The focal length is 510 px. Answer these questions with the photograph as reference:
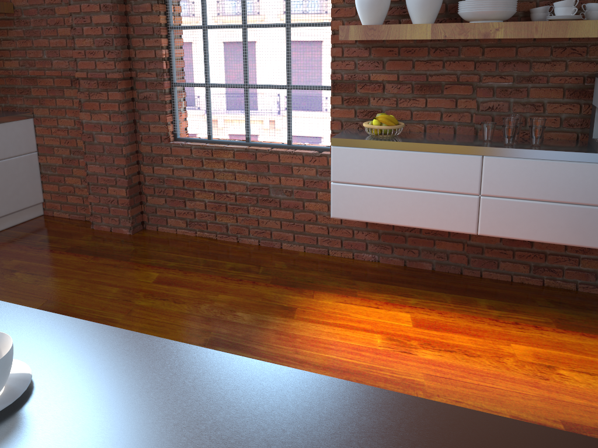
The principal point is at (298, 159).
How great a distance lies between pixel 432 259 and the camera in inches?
126

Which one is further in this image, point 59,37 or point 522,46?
point 59,37

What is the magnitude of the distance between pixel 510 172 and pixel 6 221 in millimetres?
3638

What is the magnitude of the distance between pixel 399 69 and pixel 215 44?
4.50 metres

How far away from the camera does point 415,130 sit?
10.0ft

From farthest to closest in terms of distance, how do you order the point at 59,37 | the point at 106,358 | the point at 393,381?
the point at 59,37 > the point at 393,381 > the point at 106,358

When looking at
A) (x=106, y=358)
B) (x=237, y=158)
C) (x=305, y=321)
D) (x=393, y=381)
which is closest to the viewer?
(x=106, y=358)

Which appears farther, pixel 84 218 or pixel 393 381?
pixel 84 218

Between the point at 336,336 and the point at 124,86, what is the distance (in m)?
2.29

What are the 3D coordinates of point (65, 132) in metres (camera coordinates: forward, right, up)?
(4.04, -1.84, 0.21)

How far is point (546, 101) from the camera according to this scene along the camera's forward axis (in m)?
2.78

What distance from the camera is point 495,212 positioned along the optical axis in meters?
2.66

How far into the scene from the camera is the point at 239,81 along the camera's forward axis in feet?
23.2

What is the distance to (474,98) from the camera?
291 cm

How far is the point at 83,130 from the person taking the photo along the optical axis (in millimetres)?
3809

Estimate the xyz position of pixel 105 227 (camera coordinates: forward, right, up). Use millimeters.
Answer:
(3921, -1477, -522)

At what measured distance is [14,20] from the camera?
13.1 feet

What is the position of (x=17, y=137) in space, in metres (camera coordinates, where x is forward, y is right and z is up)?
(4.01, -2.19, 0.17)

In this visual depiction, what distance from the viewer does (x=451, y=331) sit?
8.28ft

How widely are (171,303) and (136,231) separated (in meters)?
1.22

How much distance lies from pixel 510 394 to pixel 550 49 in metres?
1.72

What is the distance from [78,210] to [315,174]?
2.08m

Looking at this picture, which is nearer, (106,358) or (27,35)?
(106,358)
